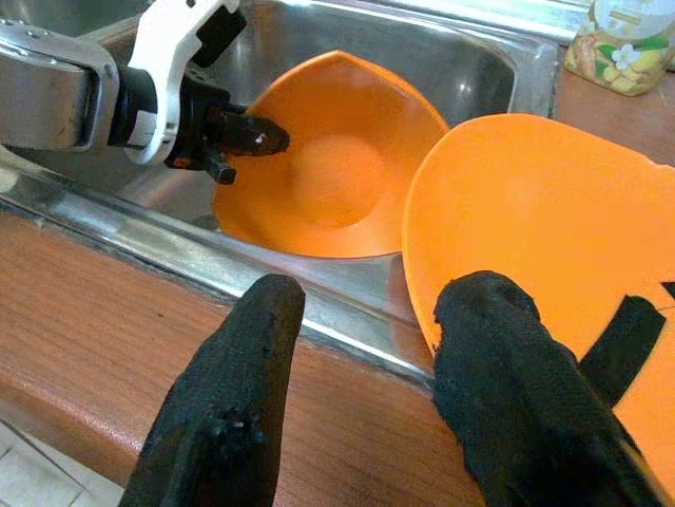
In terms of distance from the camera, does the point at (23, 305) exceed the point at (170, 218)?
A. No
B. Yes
A
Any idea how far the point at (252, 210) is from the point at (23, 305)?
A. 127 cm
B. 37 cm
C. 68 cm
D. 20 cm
D
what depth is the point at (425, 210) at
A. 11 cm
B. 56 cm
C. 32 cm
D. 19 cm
D
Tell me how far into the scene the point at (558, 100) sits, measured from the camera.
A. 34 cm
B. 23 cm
A
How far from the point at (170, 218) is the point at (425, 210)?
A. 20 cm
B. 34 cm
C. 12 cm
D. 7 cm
C
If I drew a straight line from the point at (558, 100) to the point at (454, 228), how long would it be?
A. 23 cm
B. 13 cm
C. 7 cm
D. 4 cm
A
